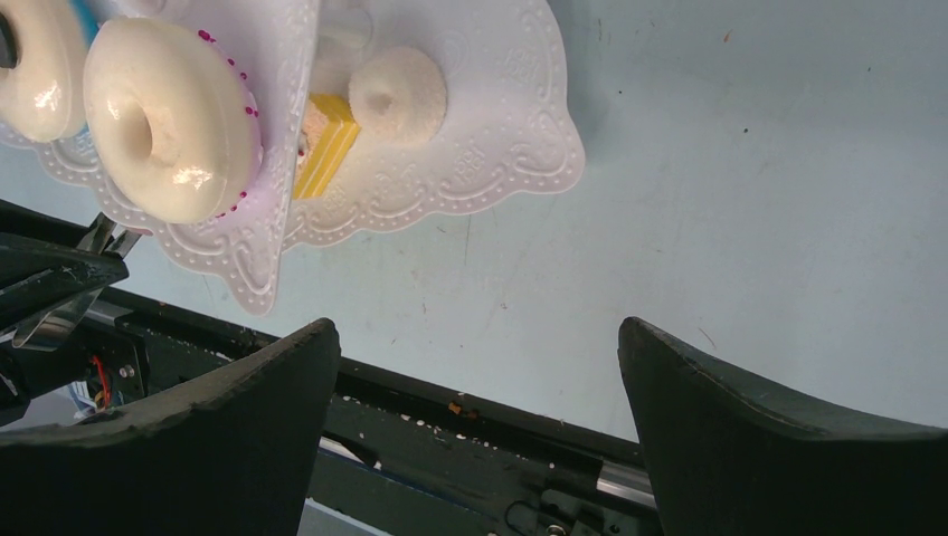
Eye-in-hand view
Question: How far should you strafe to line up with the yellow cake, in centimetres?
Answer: It's 9.2 centimetres to the left.

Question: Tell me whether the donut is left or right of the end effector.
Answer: Left, I think.

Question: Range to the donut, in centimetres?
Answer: That's 14.6 centimetres.

